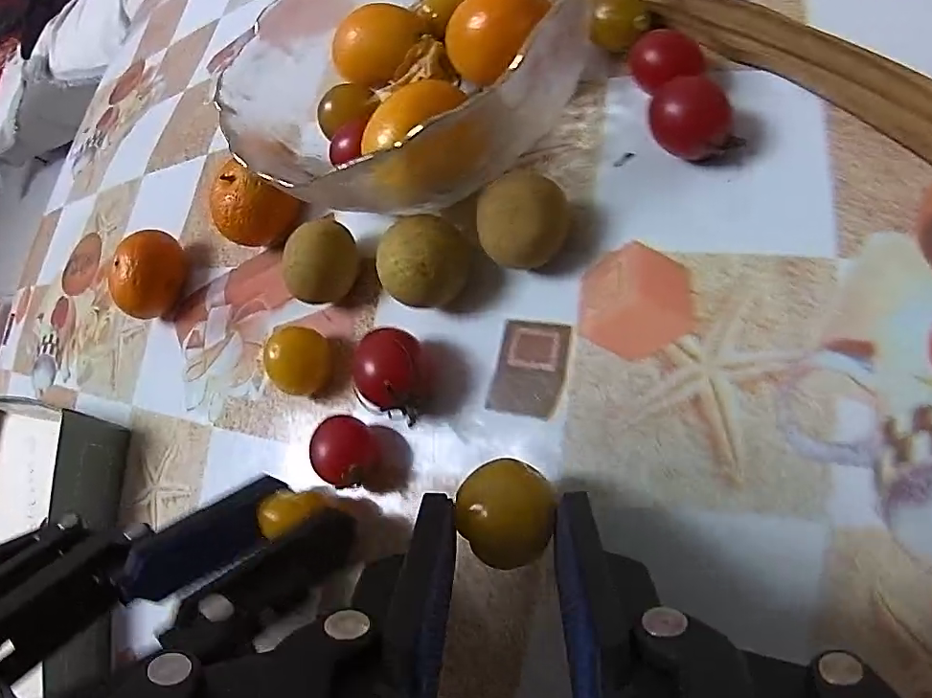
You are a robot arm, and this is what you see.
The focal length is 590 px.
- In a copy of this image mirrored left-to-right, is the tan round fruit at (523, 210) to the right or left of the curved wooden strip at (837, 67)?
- Right
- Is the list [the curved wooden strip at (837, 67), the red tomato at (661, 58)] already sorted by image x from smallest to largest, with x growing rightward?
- No
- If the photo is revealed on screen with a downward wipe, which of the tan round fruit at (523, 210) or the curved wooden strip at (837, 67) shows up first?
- The curved wooden strip
